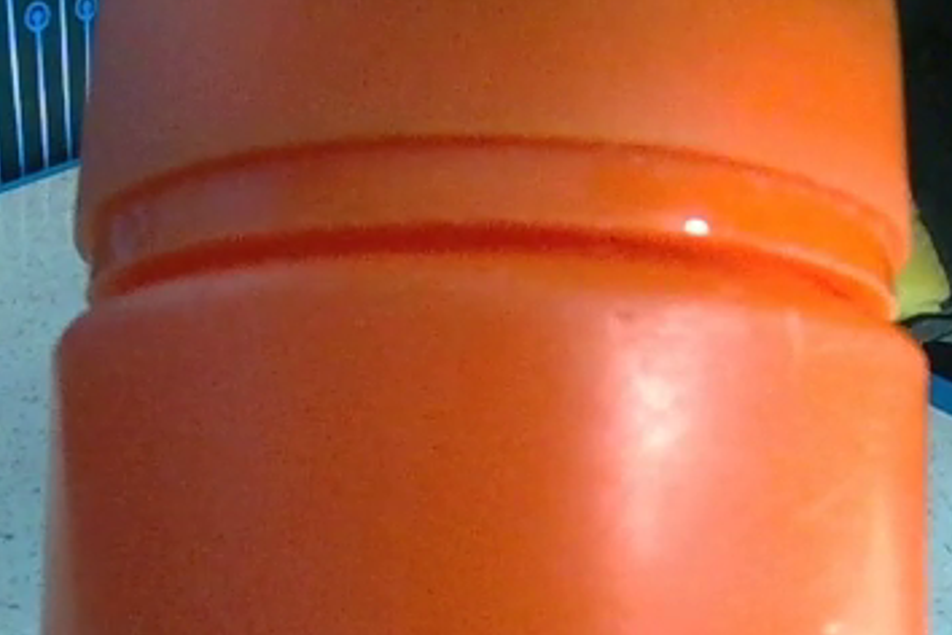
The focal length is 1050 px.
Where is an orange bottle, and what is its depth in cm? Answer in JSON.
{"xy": [477, 587], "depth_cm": 4.6}
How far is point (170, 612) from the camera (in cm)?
4.9
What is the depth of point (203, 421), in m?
0.048
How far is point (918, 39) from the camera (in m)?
0.113
